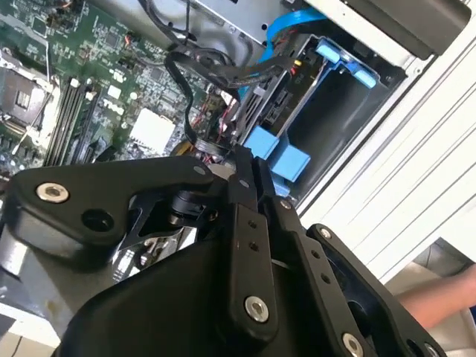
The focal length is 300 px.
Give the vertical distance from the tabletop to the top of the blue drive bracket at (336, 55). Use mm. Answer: Its top is 157 millimeters up.
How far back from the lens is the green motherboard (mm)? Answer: About 337 millimeters from the camera.
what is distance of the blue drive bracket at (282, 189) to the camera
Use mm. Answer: 241 millimeters.
